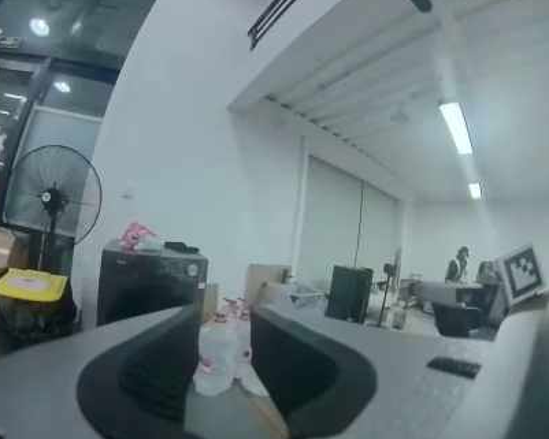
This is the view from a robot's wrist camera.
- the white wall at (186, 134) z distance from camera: 1.78 m
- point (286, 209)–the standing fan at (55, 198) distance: 2.36 m
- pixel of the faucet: not found
